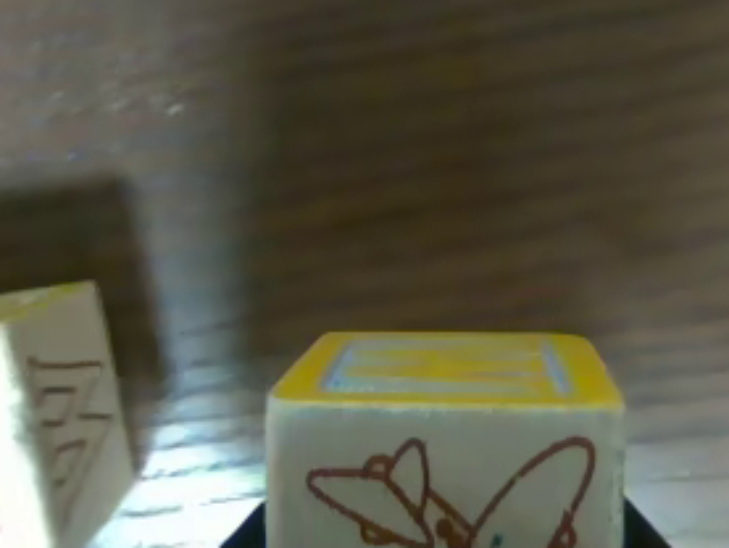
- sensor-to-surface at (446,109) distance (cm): 12
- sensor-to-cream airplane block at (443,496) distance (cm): 7
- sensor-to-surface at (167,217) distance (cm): 12
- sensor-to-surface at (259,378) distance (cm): 12
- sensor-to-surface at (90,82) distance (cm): 12
